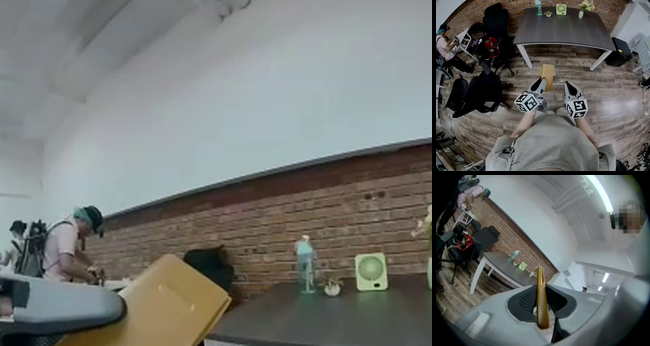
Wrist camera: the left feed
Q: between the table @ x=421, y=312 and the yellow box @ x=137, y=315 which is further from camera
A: table
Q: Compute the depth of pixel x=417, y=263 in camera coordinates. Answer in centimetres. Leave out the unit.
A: 88.0
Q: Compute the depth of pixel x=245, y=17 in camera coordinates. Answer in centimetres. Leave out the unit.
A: 172.6
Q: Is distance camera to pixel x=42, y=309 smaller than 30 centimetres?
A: yep
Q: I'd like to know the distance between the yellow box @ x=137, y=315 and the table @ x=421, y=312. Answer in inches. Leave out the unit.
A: 31.0
